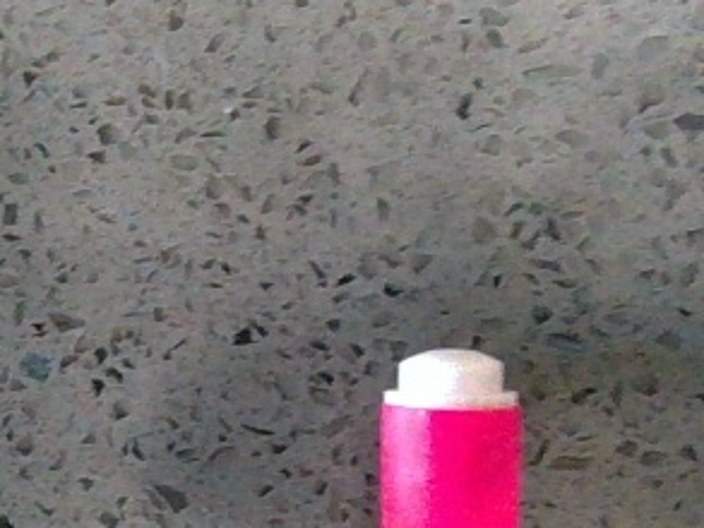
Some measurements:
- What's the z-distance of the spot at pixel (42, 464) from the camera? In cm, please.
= 12.1
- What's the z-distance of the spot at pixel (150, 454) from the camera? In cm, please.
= 11.9
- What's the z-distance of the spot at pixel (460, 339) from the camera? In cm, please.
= 11.6
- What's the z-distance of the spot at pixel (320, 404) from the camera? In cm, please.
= 11.7
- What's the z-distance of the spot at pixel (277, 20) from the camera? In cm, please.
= 12.1
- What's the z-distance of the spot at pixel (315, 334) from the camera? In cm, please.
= 11.8
